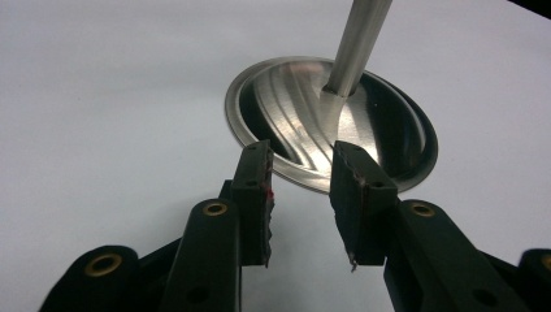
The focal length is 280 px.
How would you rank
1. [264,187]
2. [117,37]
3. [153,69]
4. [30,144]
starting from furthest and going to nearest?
[117,37], [153,69], [30,144], [264,187]

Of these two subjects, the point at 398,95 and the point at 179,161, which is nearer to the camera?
the point at 179,161

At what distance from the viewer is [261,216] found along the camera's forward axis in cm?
7.6

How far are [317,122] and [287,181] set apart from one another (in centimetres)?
5.0

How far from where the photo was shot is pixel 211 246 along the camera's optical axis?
5.9cm

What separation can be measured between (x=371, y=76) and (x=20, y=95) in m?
0.243

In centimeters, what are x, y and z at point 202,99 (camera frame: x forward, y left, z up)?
(19.0, 4.9, 3.8)

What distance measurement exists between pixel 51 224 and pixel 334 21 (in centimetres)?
31.9

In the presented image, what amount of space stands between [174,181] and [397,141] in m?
0.137

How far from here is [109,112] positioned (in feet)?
0.553

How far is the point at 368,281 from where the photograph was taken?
0.395 feet

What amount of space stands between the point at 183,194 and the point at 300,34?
21.4cm

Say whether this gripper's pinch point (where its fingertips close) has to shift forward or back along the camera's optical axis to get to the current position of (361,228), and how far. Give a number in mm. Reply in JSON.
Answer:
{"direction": "back", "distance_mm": 34}

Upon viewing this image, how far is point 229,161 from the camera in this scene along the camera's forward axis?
15.6 centimetres

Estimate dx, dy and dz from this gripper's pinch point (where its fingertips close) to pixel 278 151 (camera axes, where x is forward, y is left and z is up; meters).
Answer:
(0.049, 0.008, 0.005)

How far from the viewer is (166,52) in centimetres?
22.5

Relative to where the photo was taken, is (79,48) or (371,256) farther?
(79,48)

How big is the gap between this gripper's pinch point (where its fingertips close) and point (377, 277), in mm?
62

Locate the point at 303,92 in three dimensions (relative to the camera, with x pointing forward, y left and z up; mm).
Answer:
(201, -20, 45)

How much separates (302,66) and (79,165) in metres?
0.167

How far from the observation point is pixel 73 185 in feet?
0.432

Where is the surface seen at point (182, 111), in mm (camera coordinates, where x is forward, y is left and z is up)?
(179, 59, 29)

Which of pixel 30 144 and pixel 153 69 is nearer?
pixel 30 144

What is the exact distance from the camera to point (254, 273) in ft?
0.381

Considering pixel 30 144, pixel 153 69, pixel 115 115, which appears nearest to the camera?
pixel 30 144

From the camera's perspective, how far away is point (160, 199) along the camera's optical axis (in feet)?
0.438

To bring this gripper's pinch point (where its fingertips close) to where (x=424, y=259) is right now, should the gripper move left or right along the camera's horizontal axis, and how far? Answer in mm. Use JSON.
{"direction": "right", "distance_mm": 20}
